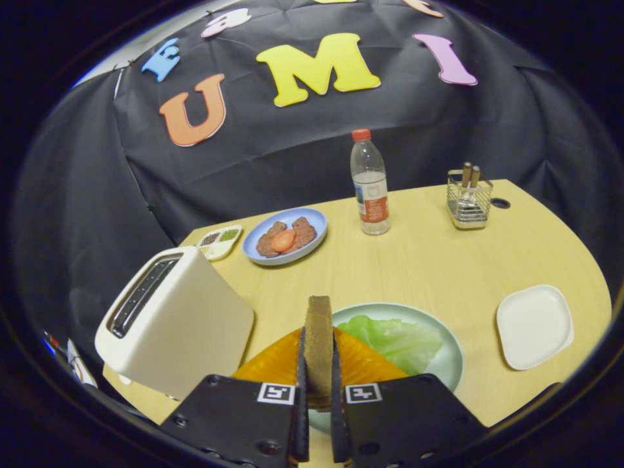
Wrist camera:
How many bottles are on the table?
There is one bottle on the table.

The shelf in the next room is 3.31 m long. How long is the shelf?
The shelf is 3.31 m long.

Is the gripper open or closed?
The gripper is closed on a brownish object.

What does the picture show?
A gripper is held over a wooden table set with a toaster, plates of food, a bottle and a utensil holder, in front of a black cloth with colourful letters.

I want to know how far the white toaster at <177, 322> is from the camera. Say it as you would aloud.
one hundred fifty-seven millimetres

